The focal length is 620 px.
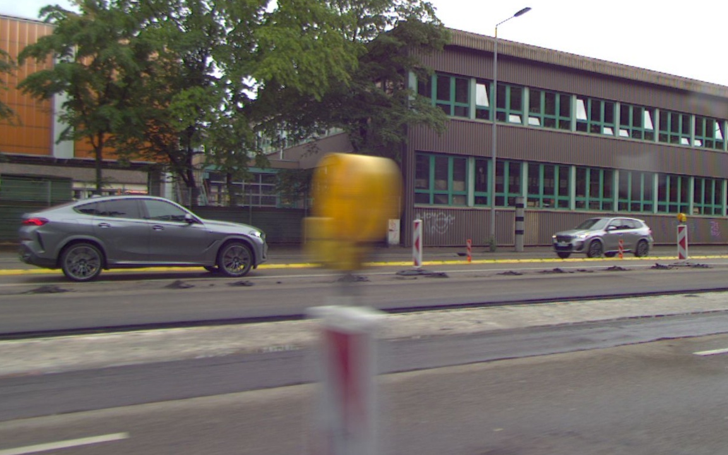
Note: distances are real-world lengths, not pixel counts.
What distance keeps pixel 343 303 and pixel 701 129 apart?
3985 cm

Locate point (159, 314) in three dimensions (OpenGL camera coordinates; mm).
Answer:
(-2515, -1026, -7821)

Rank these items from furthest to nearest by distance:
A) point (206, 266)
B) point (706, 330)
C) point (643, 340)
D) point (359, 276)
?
point (206, 266) → point (359, 276) → point (706, 330) → point (643, 340)

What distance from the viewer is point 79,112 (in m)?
24.0

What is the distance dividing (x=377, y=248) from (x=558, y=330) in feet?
57.6

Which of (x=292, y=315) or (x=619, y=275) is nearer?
(x=292, y=315)

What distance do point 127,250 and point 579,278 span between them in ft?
30.1

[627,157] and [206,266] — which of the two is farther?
[627,157]

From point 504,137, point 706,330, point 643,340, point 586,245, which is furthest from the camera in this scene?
point 504,137

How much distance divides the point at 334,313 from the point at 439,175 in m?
23.5

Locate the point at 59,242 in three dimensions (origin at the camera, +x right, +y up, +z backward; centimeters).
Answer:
(-575, -27, -1208)

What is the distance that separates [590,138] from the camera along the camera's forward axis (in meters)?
35.6

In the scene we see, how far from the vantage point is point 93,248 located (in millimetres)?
12369

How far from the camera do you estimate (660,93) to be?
126 feet

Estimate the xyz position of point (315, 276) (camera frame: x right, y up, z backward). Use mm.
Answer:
(-855, -847, -11203)

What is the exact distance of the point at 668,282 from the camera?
12631 mm

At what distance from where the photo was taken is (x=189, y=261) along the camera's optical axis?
1315 cm

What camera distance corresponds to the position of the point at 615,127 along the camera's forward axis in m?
36.9

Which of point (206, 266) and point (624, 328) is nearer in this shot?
point (624, 328)

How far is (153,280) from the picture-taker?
10101 mm

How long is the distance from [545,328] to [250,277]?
5458 millimetres

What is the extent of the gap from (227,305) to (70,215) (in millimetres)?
5460

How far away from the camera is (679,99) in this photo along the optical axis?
129 feet
